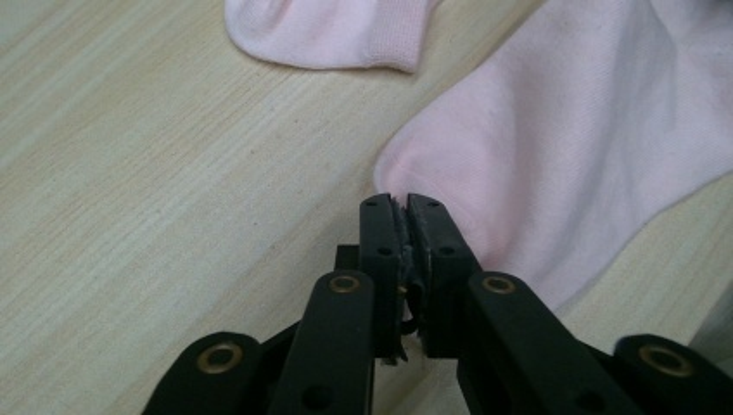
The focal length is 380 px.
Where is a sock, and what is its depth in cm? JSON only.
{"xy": [578, 134], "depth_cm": 10.9}
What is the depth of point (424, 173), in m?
0.101
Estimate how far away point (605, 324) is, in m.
0.108
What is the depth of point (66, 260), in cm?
11.3
